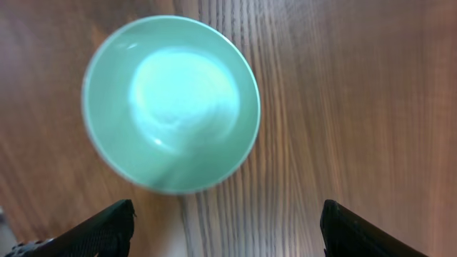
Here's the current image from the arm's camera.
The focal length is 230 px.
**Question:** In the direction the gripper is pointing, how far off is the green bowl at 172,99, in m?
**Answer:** About 0.122 m.

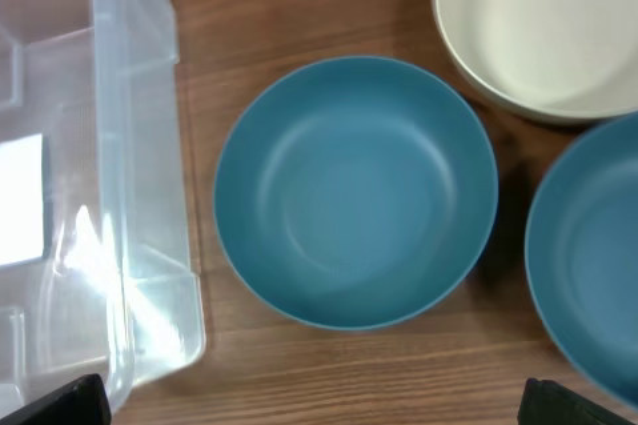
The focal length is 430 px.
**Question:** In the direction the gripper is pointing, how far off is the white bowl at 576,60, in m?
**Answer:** About 0.302 m.

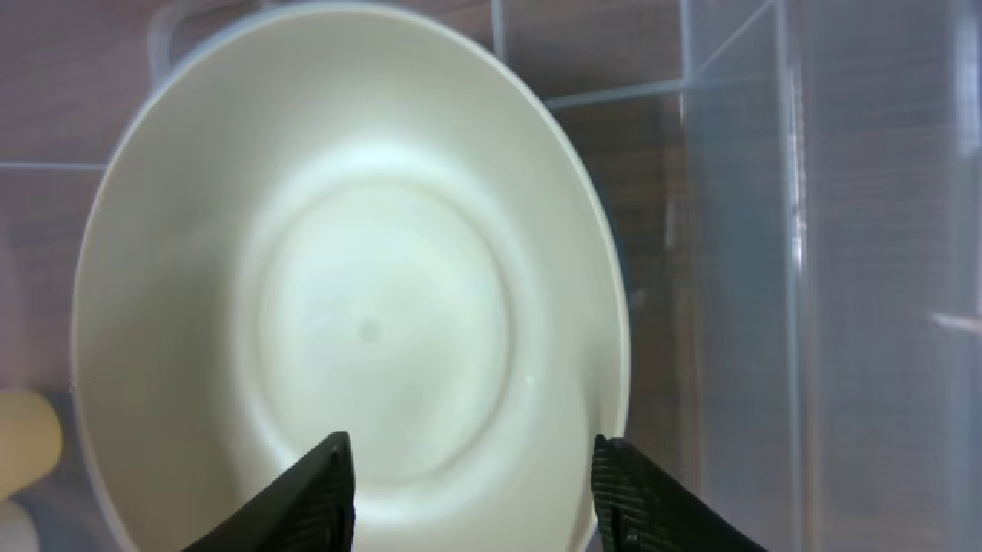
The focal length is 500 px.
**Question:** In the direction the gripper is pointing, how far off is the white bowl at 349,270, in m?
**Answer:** About 0.112 m.

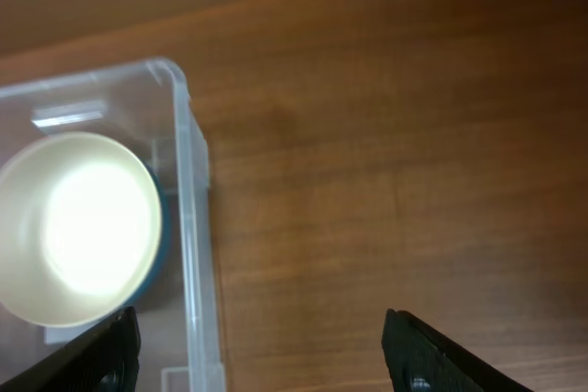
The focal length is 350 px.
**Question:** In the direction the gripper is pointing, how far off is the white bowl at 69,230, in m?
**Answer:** About 0.291 m.

